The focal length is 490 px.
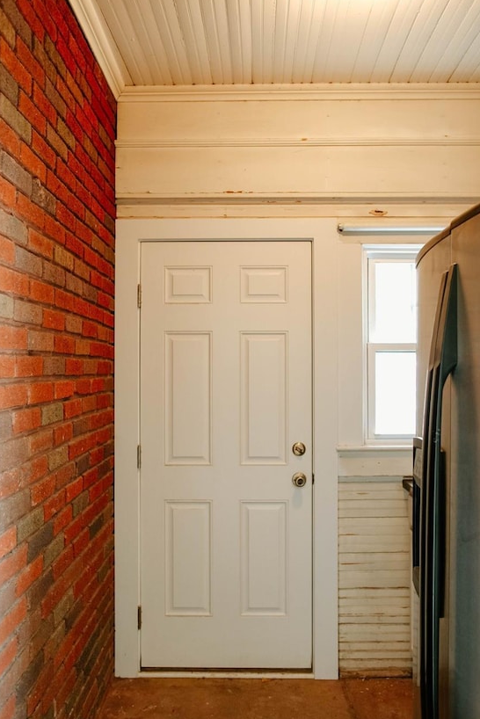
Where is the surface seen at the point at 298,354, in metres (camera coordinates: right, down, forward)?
(0.26, -0.02, 2.23)

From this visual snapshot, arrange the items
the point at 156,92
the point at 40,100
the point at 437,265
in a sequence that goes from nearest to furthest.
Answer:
the point at 437,265
the point at 40,100
the point at 156,92

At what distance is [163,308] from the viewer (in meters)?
2.23

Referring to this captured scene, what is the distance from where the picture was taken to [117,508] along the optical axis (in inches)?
86.3

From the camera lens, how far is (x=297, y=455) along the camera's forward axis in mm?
2225

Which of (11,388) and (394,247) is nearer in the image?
(11,388)

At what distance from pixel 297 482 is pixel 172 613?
0.81 m

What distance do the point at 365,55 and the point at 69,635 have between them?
7.93 feet

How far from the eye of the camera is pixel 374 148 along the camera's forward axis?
2.21 meters

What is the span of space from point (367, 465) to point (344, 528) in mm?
304

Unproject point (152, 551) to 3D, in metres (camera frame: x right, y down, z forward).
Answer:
(-0.39, 0.87, 2.22)

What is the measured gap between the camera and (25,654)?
1.28 m

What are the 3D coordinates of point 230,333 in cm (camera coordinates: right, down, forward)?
(-4, -12, 223)

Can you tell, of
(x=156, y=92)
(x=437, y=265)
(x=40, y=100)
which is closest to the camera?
(x=437, y=265)

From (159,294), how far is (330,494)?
118cm

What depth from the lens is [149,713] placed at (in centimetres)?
195

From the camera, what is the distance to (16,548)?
1232 millimetres

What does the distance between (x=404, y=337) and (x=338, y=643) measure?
1.42 meters

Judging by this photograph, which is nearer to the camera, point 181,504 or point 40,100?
point 40,100

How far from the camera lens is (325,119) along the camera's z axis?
2204 mm

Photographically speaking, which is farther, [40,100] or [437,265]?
[40,100]

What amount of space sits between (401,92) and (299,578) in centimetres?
222

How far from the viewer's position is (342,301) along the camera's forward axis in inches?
88.4
